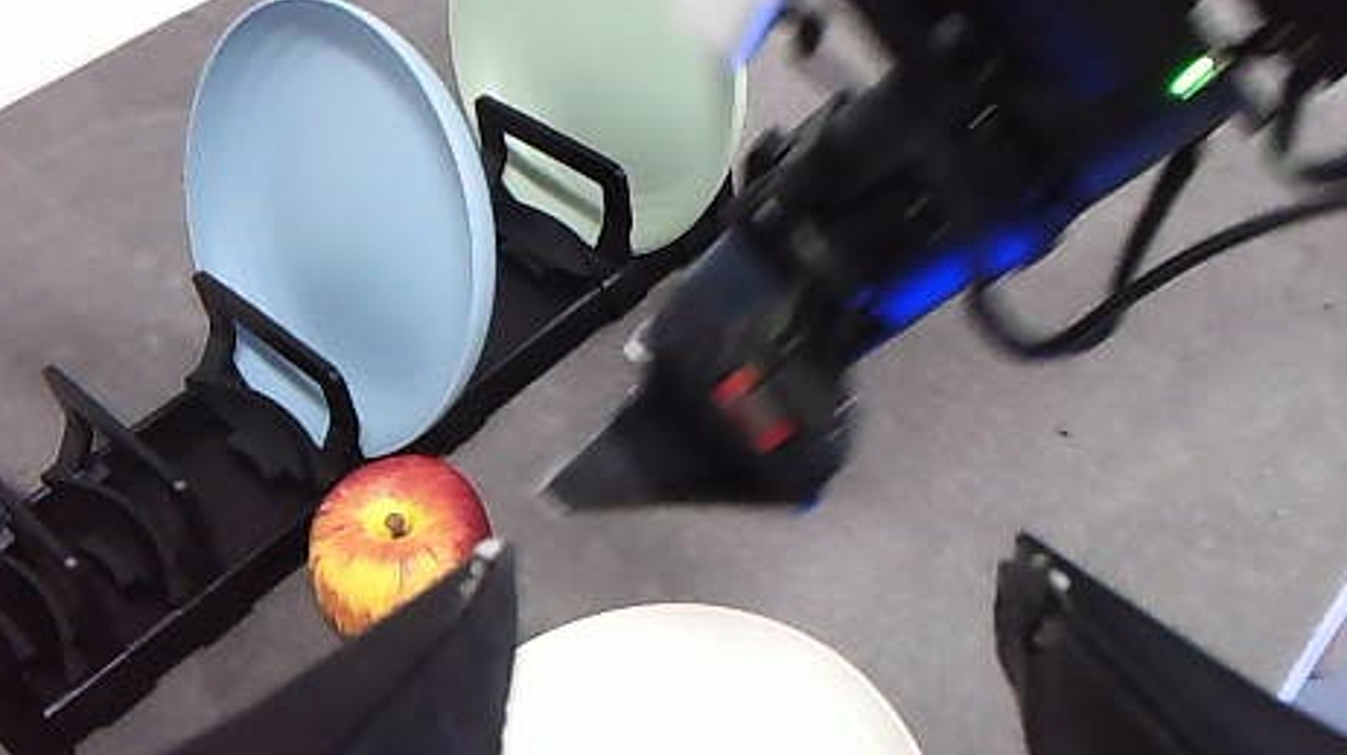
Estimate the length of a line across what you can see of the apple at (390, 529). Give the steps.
Actual span ≈ 6.6 cm
Edges: (312, 580), (464, 482)
Span in pixels = √((464 − 312)² + (580 − 482)²) = 181 px
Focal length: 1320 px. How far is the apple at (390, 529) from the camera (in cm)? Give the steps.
Depth = focal length × actual span / span in pixels = 1320 × 6.6 / 181 = 48.1 cm
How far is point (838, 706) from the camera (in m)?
0.48
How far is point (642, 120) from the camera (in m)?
0.66
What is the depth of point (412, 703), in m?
0.10
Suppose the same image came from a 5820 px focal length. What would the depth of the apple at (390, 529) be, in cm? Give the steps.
Depth = focal length × actual span / span in pixels = 5820 × 6.6 / 181 = 212.2 cm
